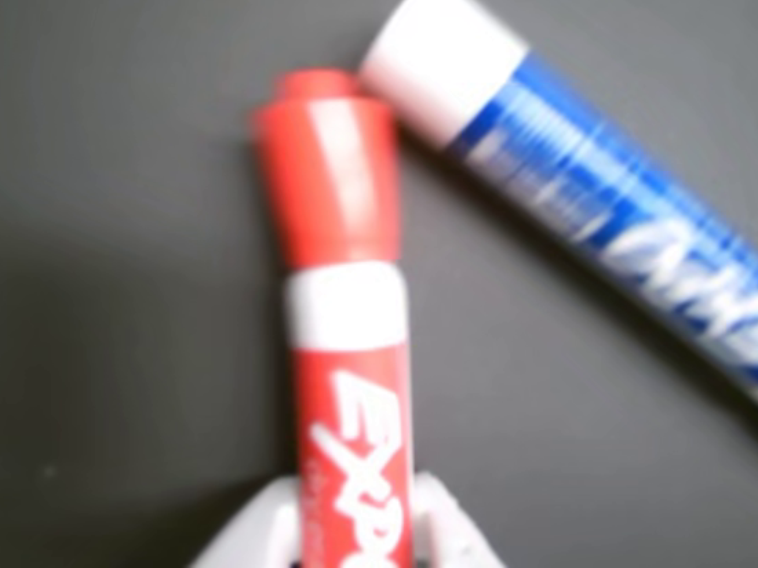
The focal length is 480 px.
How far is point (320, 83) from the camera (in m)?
0.07
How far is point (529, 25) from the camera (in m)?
0.09
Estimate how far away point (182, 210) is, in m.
0.08
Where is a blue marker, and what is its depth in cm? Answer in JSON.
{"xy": [461, 77], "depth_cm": 6.7}
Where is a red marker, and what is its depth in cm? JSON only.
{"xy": [325, 137], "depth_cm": 6.6}
